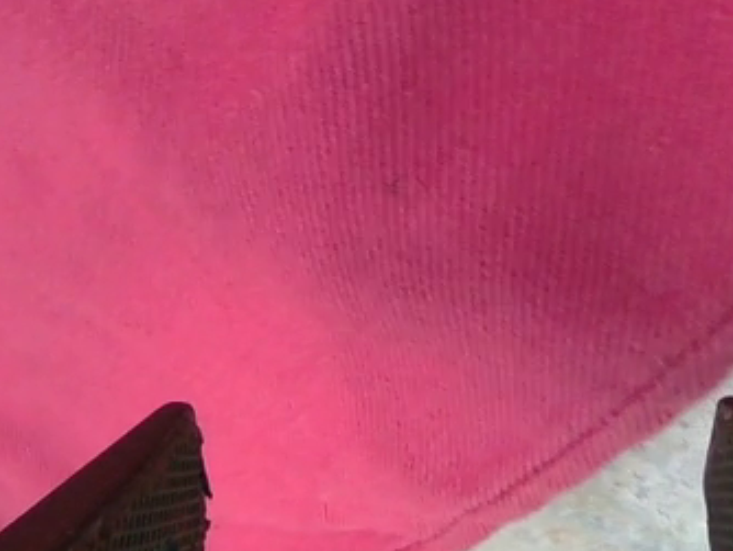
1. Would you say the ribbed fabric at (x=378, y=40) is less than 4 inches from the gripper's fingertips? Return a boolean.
true
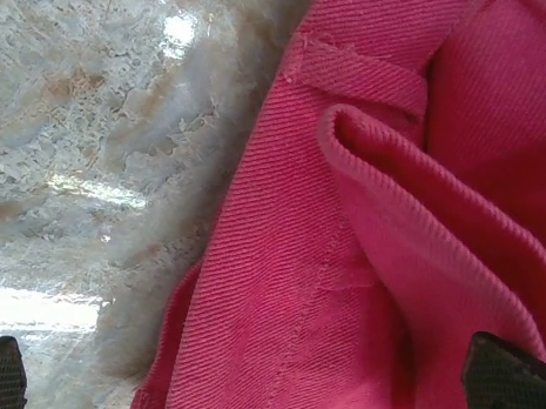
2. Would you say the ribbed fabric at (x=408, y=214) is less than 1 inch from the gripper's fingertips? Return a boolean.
false
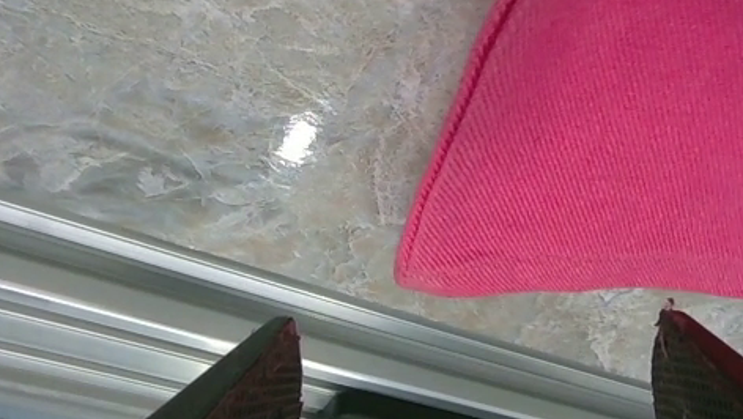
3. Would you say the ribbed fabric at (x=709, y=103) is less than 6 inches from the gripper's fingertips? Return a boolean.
true
